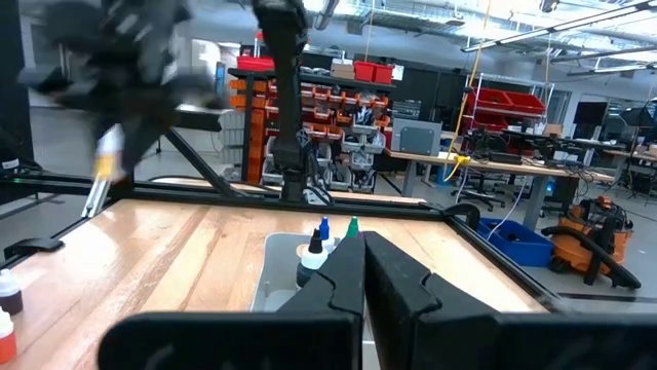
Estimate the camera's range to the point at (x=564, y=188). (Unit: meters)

Roughly 3.43 m.

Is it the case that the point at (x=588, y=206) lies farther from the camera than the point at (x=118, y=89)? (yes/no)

Yes.

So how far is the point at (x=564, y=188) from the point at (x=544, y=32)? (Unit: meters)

Roughly 2.69 m.

